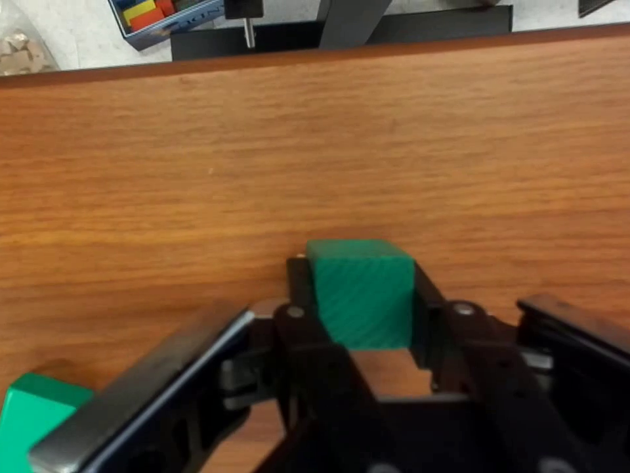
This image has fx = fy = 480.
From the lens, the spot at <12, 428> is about 17.2 centimetres away.
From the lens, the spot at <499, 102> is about 18.1 centimetres away.
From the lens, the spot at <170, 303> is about 18.7 centimetres away.
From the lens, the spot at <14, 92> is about 16.9 centimetres away.
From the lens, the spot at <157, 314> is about 18.7 centimetres away.
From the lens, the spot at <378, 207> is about 18.5 centimetres away.
